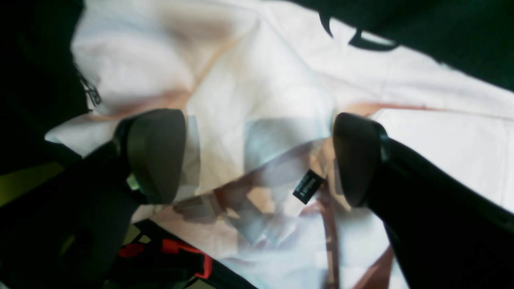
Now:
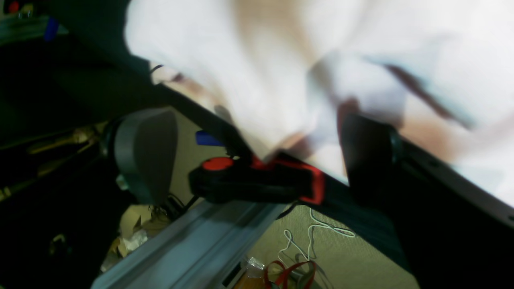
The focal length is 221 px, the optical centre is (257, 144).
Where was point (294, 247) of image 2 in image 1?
out of view
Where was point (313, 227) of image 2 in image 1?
out of view
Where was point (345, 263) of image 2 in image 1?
out of view
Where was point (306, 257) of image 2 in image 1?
out of view
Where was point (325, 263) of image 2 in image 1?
out of view
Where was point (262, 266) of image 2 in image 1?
out of view
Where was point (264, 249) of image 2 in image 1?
out of view
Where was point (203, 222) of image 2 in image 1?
out of view
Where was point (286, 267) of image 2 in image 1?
out of view
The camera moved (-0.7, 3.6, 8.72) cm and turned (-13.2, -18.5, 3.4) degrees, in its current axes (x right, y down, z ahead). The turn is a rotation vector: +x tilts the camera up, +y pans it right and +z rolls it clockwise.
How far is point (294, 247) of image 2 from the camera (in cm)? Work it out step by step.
Match in image 1: out of view, so can't triangulate
Estimated depth ≈ 119.0 cm
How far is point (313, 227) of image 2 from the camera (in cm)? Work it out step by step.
Match in image 1: out of view, so can't triangulate
Estimated depth ≈ 106.5 cm
